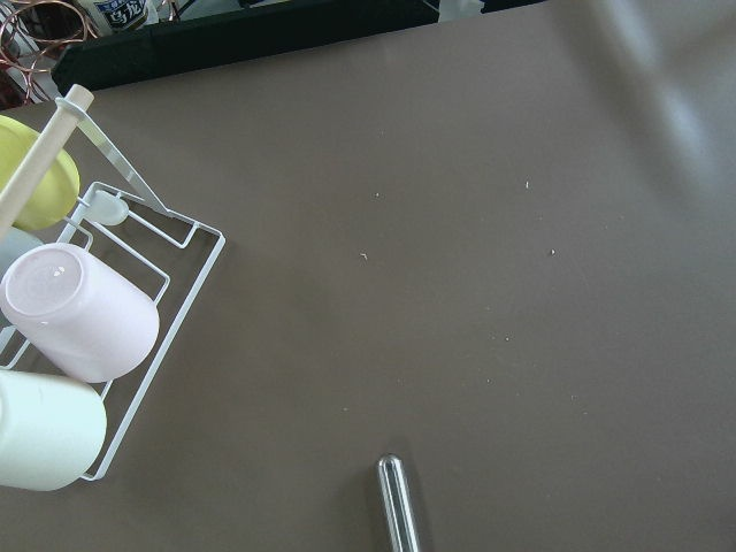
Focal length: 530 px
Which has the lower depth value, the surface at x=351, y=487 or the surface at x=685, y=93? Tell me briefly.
The surface at x=351, y=487, I think.
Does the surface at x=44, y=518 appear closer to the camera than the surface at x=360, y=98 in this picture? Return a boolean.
true
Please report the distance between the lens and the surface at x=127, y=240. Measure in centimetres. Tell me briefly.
49.2 centimetres.
